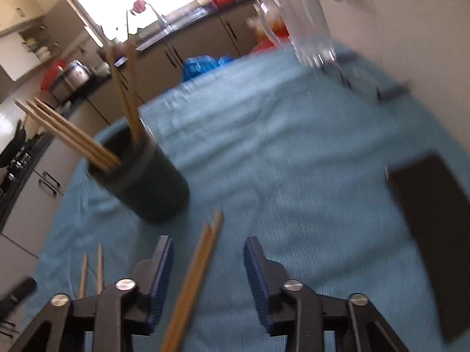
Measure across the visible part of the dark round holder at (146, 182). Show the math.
True size ~ 6.8 cm
Opposite edges: (119, 199), (164, 154)
Size in pixels = sqrt((164 - 119)**2 + (199 - 154)**2) = 64 px
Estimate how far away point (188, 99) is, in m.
0.458
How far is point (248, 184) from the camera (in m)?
0.240
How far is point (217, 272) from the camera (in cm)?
19.3
